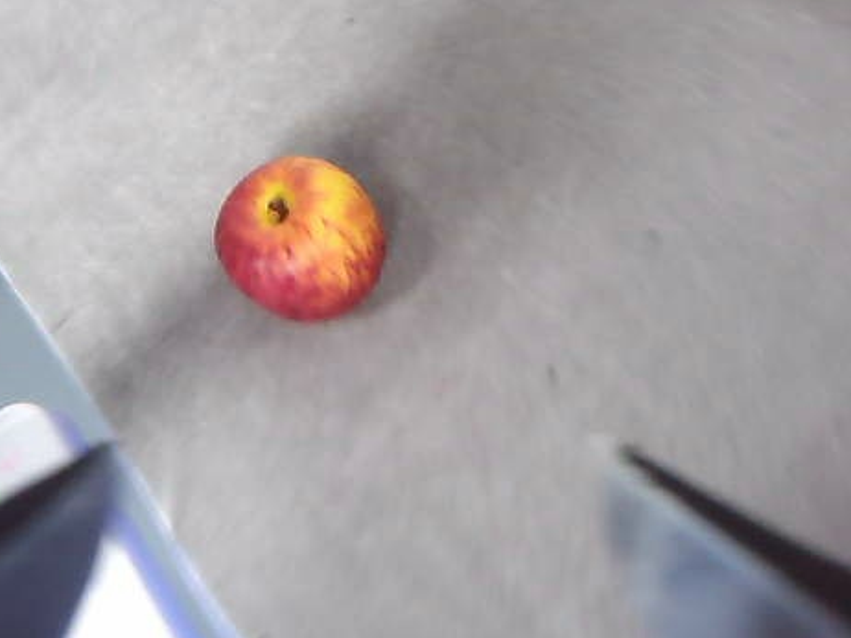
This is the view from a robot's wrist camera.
### What's the range from the camera to the apple?
A) 36 cm B) 18 cm
A

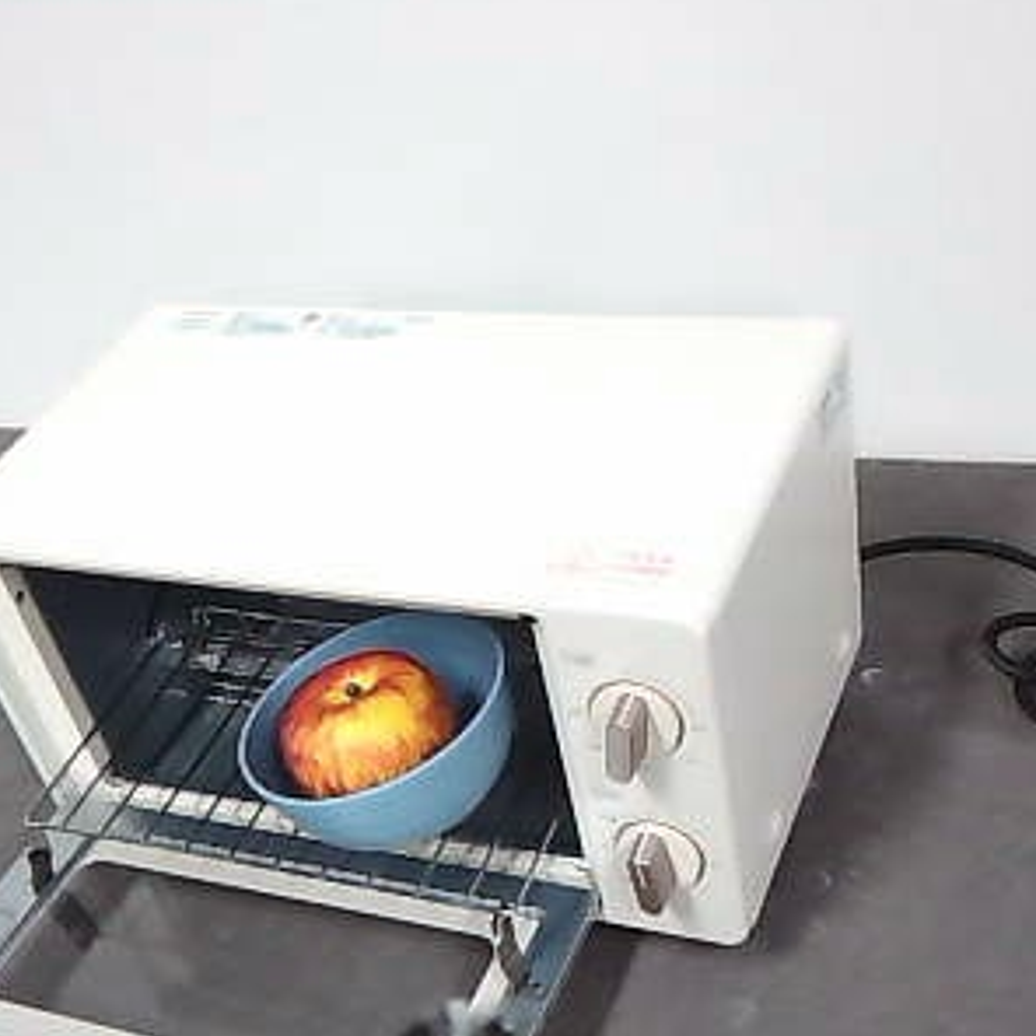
### What's the range from the camera to the blue bowl?
A) 63 cm B) 29 cm C) 6 cm D) 14 cm
A

